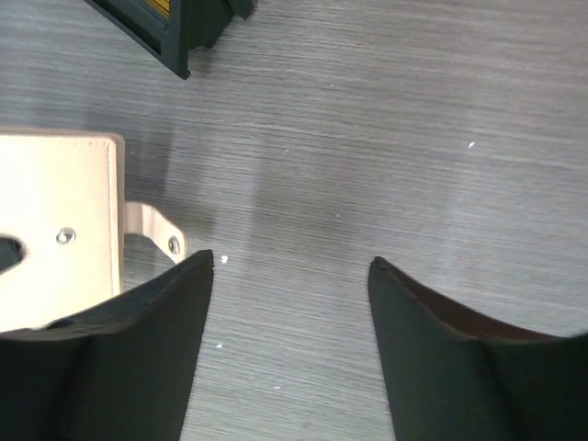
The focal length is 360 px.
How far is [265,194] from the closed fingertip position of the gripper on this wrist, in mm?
94

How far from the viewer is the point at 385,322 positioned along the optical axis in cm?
12.1

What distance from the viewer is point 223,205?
24.0 cm

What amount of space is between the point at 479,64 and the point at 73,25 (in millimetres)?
263

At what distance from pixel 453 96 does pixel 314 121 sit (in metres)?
0.085

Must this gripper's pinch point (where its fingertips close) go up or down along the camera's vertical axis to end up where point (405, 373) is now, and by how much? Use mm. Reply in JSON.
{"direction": "down", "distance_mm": 24}

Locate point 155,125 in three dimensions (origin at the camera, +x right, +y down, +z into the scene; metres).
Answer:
(-0.093, -0.063, 0.240)

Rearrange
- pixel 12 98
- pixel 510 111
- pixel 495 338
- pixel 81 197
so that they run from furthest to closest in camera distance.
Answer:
pixel 12 98 > pixel 510 111 > pixel 81 197 > pixel 495 338

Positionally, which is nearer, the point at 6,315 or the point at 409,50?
the point at 6,315

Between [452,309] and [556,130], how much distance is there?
182 millimetres

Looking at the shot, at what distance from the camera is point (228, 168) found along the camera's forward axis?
237mm

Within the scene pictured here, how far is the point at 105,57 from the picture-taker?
0.785 ft

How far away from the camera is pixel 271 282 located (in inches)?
9.50

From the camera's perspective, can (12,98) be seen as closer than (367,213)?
No

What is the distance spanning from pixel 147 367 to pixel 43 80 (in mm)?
250

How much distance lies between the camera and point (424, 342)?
0.085m

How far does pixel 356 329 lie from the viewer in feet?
0.779

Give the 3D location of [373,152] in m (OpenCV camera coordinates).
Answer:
(0.049, -0.042, 0.224)

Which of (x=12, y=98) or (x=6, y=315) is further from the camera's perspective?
(x=12, y=98)

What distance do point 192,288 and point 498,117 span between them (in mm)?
200

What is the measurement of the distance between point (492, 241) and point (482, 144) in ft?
0.195

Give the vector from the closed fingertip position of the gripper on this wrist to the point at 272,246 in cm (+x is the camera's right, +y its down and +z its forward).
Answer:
(-1.2, 0.0, 8.9)

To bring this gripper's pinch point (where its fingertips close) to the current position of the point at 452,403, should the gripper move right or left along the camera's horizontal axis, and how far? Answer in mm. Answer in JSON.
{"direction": "right", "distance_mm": 34}

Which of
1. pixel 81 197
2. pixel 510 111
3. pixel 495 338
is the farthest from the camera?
pixel 510 111

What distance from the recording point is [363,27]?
0.712 feet

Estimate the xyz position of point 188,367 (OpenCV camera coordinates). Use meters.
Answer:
(-0.035, 0.049, 0.118)

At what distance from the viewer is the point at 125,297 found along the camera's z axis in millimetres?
97
